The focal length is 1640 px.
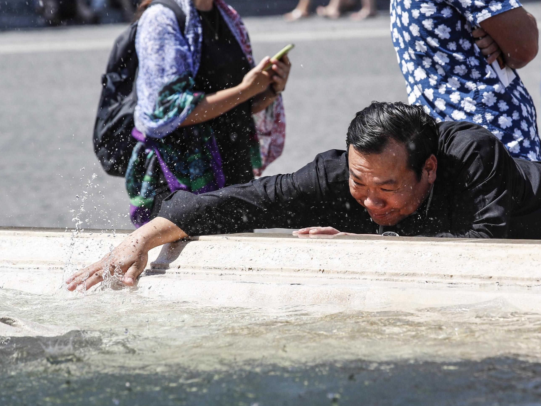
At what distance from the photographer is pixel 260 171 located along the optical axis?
6516 millimetres

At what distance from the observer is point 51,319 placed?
4.83 m

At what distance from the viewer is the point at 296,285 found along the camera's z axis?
487cm

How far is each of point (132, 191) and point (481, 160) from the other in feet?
5.34

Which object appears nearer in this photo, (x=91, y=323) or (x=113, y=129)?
(x=91, y=323)

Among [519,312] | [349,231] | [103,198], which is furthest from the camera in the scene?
[103,198]

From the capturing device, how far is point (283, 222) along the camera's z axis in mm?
5320

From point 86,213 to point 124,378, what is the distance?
20.9ft

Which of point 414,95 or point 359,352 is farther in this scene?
point 414,95

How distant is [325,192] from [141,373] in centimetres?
120

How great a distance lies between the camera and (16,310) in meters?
5.01

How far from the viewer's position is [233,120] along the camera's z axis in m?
6.08

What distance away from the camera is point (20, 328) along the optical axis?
15.3 feet

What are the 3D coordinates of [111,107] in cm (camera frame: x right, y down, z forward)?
(-60, -36, 621)

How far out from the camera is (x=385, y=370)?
13.3 feet

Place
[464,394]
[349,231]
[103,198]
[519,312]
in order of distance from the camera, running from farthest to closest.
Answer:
[103,198]
[349,231]
[519,312]
[464,394]

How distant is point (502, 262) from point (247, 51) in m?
1.88

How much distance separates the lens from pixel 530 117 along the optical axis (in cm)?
546

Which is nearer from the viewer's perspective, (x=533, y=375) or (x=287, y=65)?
(x=533, y=375)

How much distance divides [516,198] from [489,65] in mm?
485

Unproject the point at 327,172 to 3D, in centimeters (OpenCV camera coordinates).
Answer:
(18, -9, 514)

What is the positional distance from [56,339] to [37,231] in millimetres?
1169

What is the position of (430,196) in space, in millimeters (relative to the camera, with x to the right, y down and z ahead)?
(490, -18, 5022)
